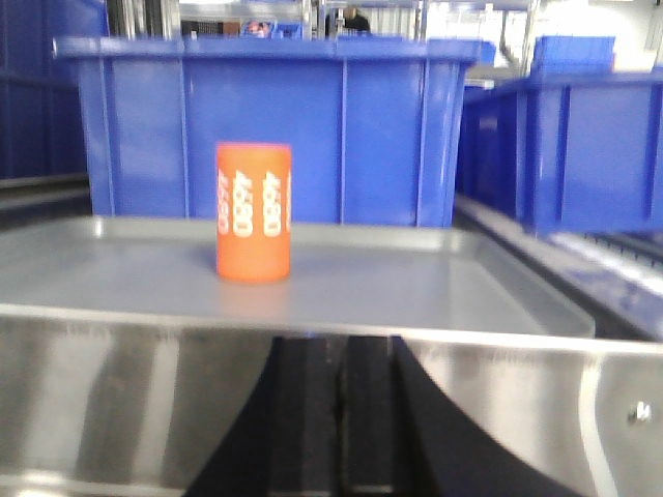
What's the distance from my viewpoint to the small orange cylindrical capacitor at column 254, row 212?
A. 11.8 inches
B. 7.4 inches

A.

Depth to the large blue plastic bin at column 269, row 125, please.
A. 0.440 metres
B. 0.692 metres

A.

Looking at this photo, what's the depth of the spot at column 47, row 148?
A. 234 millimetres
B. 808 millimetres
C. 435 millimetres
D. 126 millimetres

B.

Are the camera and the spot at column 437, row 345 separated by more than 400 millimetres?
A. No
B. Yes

A.

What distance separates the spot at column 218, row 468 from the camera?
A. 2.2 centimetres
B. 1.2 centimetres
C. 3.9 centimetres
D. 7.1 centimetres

D.

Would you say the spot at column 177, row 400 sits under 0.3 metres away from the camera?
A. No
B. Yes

B.

